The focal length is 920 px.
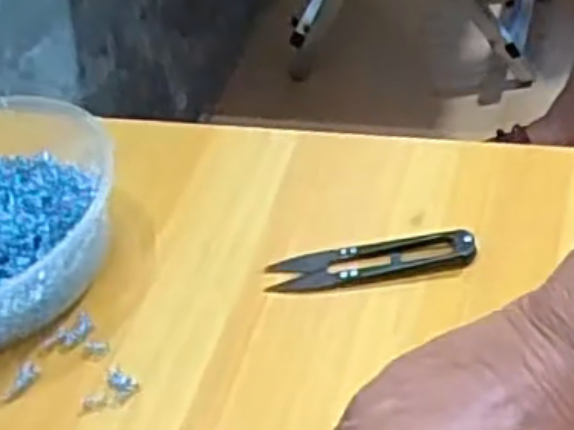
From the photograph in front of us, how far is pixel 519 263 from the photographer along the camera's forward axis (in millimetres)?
447

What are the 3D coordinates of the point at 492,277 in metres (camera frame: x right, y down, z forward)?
(0.101, 0.031, 0.448)

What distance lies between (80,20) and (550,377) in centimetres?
88.8

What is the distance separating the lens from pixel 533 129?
1.14 metres

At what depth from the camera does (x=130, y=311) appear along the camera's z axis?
477 millimetres

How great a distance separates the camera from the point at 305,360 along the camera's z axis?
17.58 inches

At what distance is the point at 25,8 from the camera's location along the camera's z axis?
995 millimetres

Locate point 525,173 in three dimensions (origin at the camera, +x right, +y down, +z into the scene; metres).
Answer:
(0.129, -0.022, 0.486)

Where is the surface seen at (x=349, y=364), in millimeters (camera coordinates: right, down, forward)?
(31, 69, 442)

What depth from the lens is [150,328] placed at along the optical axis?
467mm

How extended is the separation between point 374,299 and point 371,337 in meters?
0.02

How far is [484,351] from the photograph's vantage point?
1.013ft

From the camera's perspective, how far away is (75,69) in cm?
106.8

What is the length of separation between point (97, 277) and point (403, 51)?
1.04 meters

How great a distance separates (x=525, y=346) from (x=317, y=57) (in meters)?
1.13

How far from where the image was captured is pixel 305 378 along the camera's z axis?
438mm
